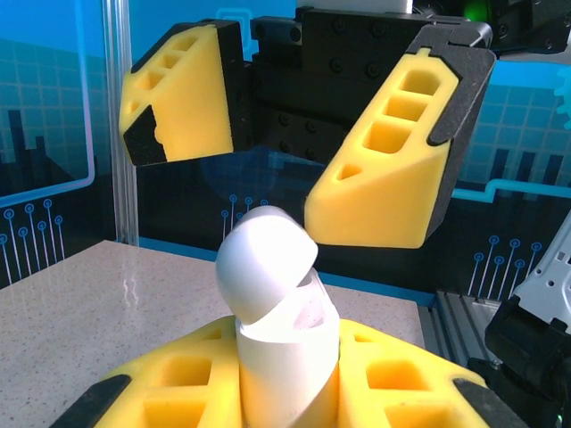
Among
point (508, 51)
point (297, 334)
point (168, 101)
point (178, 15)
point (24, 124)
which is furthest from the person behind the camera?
point (178, 15)

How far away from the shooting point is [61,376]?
1.381ft

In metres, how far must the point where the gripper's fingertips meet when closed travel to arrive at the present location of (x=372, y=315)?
0.556

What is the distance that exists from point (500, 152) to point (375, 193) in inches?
25.87

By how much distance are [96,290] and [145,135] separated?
0.583 meters

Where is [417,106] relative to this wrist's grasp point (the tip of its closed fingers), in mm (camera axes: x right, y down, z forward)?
(36, -64, 4)

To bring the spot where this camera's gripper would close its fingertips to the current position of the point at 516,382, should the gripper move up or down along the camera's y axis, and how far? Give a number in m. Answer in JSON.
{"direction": "down", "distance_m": 0.154}

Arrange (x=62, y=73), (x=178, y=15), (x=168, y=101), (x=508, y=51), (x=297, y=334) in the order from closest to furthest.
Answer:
(x=297, y=334) < (x=168, y=101) < (x=508, y=51) < (x=62, y=73) < (x=178, y=15)

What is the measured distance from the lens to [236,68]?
0.157 m

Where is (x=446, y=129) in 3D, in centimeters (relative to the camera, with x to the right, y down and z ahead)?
(4.1, -2.1, 8.8)

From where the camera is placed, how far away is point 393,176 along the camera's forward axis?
0.086 m

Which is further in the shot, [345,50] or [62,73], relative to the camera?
[62,73]

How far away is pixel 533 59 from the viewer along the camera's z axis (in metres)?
0.234

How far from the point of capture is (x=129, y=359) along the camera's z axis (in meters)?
0.457

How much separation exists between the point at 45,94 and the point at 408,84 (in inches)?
27.89

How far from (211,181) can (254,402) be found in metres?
0.740

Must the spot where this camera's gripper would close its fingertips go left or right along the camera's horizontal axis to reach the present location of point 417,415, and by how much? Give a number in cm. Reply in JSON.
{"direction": "right", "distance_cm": 2.1}

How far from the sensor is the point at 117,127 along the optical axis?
766 mm

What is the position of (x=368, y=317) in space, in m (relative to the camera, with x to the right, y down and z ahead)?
(0.143, 0.181, 0.601)

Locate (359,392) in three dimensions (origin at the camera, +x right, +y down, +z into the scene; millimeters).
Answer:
(13, 32, 62)

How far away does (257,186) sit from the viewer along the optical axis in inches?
29.82

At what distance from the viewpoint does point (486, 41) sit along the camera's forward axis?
109 millimetres

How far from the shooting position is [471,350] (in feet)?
1.782

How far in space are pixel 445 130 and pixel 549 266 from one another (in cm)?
36.2

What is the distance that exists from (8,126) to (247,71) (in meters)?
0.589

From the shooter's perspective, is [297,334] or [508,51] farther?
[508,51]

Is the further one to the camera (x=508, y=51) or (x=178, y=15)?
(x=178, y=15)
